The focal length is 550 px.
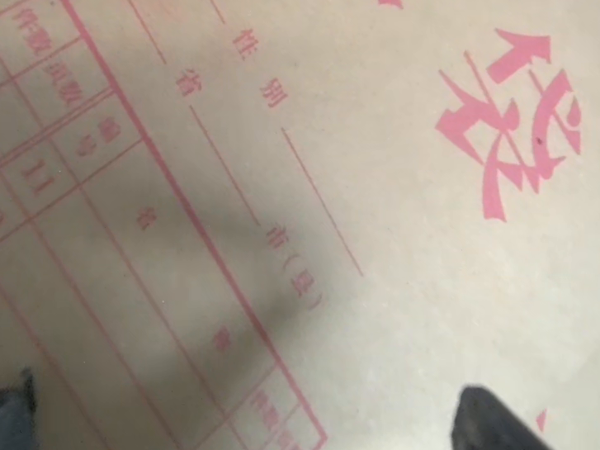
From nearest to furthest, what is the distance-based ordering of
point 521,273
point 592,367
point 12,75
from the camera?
point 12,75 → point 521,273 → point 592,367

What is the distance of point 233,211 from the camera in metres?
0.112

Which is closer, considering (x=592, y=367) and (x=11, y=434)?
(x=11, y=434)

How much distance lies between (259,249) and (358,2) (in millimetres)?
56

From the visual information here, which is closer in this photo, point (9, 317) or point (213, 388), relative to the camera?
point (9, 317)

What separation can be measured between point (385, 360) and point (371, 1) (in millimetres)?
76

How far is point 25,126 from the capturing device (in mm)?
91

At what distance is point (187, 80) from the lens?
0.342ft

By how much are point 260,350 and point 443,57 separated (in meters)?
0.077

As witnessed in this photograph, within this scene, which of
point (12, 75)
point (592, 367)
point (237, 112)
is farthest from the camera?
point (592, 367)

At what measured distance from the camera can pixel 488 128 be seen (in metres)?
0.143

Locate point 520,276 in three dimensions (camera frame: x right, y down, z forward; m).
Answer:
(0.055, 0.010, 0.153)

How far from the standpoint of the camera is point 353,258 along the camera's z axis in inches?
5.04

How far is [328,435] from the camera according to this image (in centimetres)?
13.0

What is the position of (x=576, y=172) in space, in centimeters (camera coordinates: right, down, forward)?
(7.4, -1.5, 16.0)

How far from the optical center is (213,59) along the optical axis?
0.106 m

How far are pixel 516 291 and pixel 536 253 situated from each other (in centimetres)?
1.1

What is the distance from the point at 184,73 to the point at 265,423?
69 millimetres

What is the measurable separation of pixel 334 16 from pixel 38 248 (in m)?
0.075

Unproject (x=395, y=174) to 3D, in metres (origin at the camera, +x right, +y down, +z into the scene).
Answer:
(0.021, -0.012, 0.131)

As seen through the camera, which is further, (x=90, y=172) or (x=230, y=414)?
(x=230, y=414)

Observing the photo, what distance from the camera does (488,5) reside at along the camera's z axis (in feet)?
0.459

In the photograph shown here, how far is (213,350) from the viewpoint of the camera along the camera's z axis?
4.49 inches
